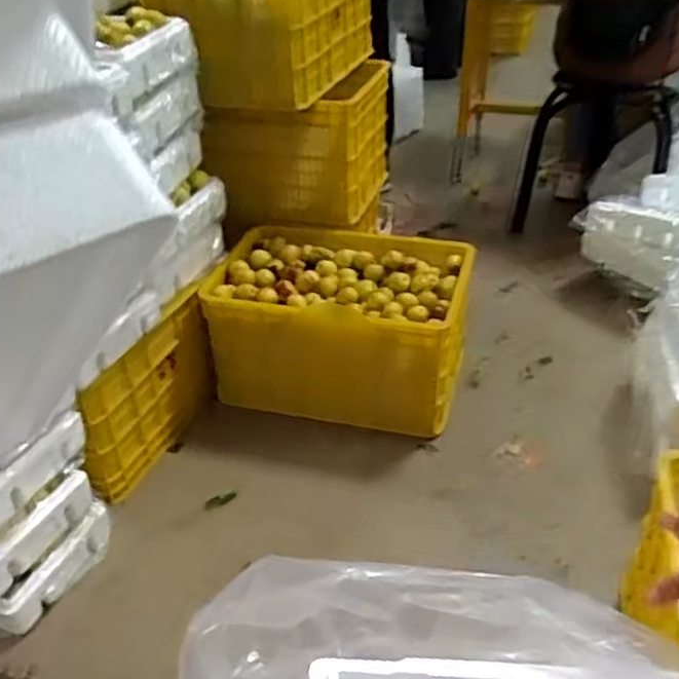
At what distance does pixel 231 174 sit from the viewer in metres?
1.756

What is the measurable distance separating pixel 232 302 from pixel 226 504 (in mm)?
416

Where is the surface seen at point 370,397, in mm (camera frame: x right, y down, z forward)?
(65, 125, 1559)

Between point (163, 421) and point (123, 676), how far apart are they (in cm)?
54.8

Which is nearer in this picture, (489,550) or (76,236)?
(76,236)

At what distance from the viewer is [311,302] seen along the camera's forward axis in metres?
1.542

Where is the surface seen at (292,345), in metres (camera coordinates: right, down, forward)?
(-0.099, 0.016, 1.538)

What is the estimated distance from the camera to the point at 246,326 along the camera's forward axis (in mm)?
1532

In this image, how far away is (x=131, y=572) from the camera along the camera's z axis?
4.278 feet

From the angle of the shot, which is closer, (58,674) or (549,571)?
(58,674)

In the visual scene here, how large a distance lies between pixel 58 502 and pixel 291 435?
57.7 centimetres

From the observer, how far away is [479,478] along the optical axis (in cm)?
154.7

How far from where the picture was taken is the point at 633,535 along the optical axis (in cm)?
136.5

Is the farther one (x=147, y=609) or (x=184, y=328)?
(x=184, y=328)

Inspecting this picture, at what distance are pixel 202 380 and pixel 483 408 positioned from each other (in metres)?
0.670

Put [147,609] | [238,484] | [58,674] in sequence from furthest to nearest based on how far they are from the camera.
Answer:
[238,484], [147,609], [58,674]

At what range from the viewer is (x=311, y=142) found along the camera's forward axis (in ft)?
5.666

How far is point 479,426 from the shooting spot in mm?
1732

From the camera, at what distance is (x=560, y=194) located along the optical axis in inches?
110.17

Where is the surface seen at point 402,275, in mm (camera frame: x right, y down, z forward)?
(140, -138, 1663)

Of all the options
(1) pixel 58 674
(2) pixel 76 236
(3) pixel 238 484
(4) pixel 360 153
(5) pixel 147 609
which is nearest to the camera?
(2) pixel 76 236

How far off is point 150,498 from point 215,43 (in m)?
0.873

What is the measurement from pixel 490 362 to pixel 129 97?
3.531ft
